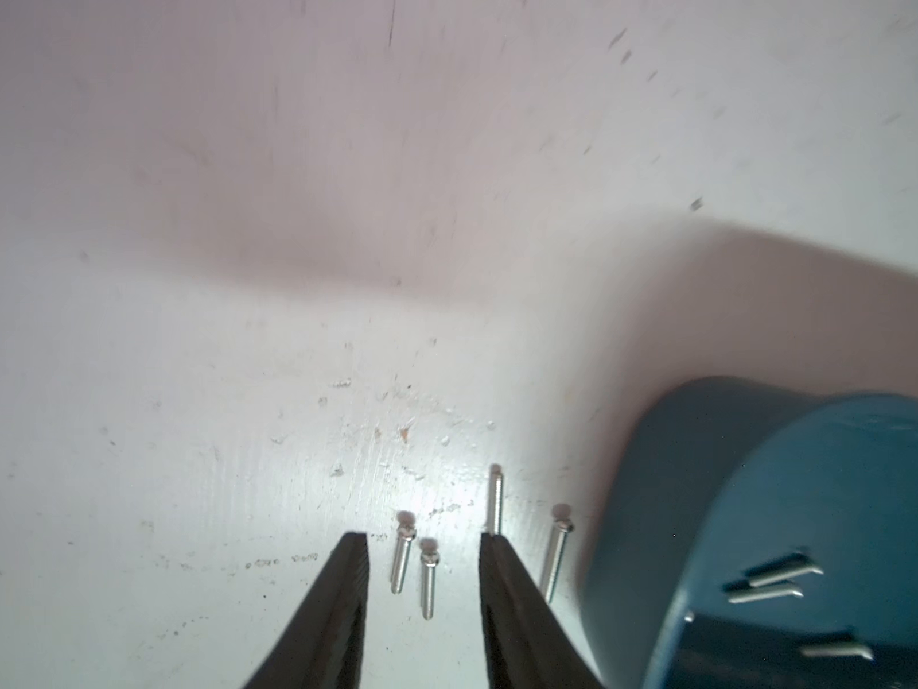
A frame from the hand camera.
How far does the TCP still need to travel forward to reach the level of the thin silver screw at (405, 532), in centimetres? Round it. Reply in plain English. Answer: The thin silver screw at (405, 532): 6 centimetres.
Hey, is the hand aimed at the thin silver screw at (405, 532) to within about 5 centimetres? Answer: No
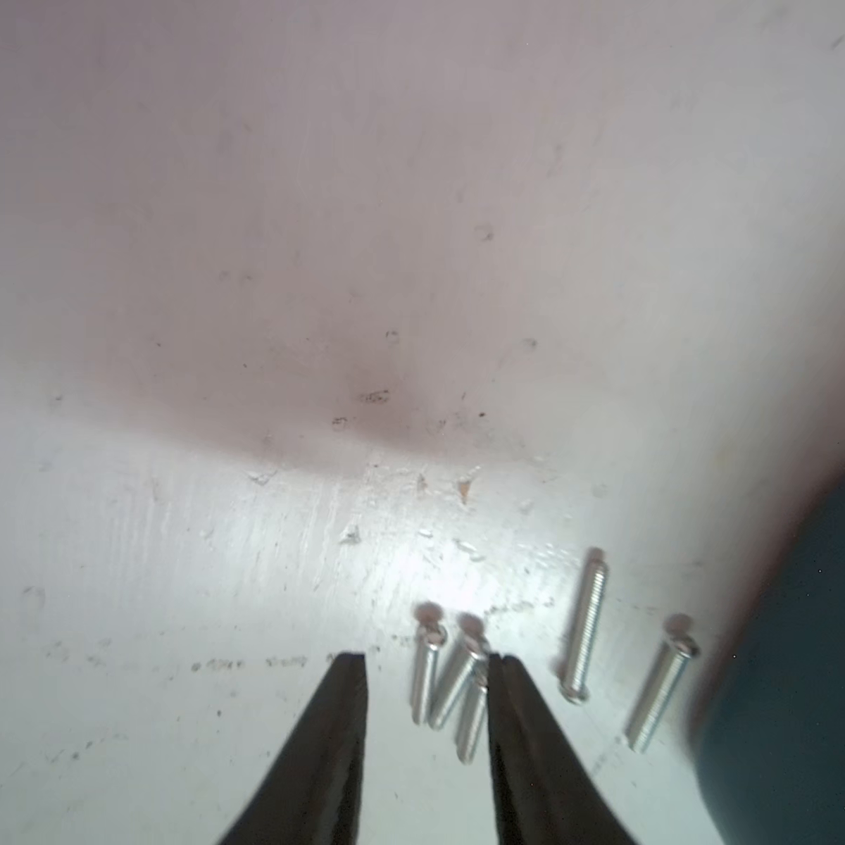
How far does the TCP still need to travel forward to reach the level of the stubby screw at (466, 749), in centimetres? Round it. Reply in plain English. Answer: The stubby screw at (466, 749): 3 centimetres.
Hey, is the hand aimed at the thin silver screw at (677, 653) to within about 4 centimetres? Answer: No
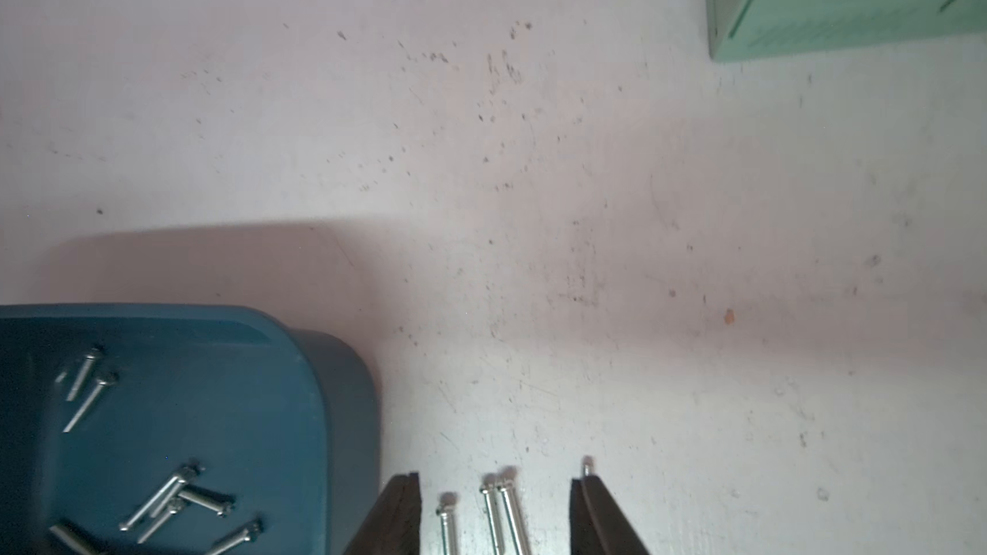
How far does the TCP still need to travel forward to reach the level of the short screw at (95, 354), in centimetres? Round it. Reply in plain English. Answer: The short screw at (95, 354): 13 centimetres.
